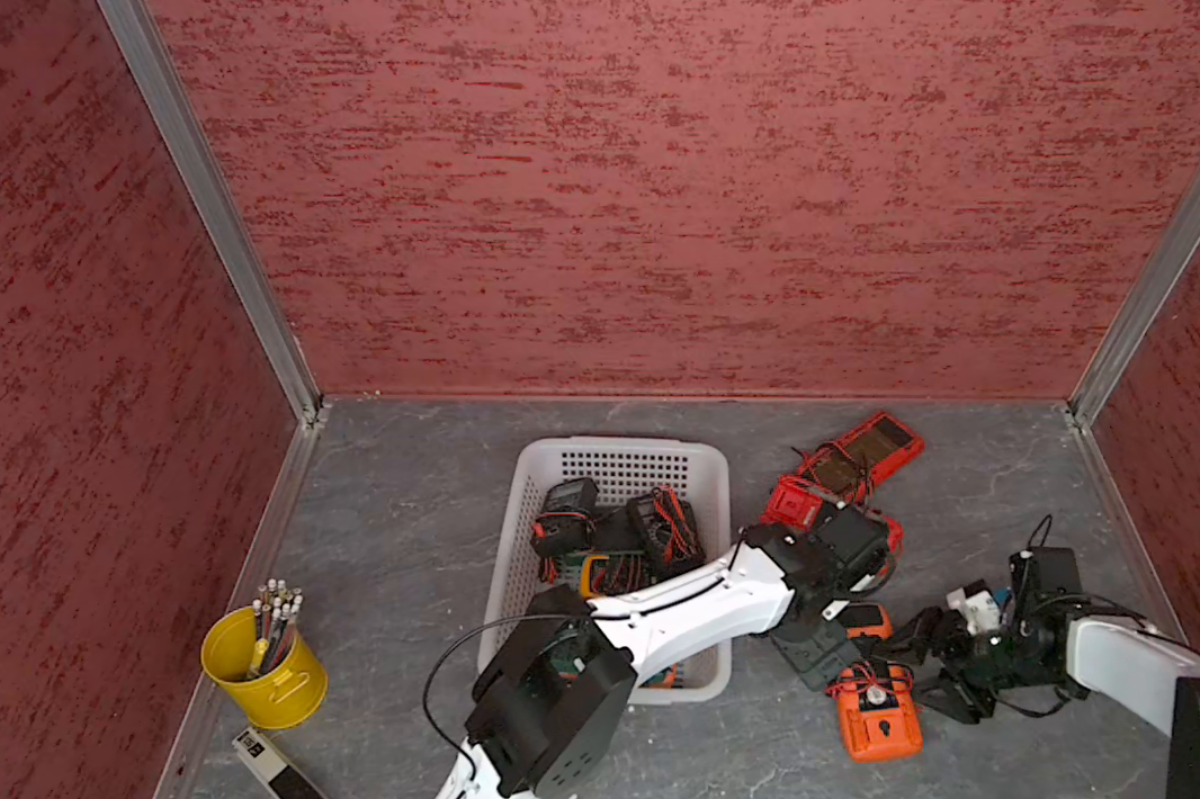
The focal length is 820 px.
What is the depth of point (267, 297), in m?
1.098
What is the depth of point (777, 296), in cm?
112.4
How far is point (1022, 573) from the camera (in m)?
0.803
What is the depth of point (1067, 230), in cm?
104.6
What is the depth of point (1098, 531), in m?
1.097
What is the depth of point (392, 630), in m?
0.988
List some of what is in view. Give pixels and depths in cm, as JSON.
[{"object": "dark red flat multimeter", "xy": [865, 455], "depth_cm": 112.8}, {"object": "yellow cup", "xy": [286, 696], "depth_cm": 85.8}, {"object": "white black remote tester", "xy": [272, 771], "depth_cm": 83.1}, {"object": "metal probes in cup", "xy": [277, 604], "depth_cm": 80.9}]
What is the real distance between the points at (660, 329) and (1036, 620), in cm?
65.5
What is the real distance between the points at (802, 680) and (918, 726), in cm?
13.8
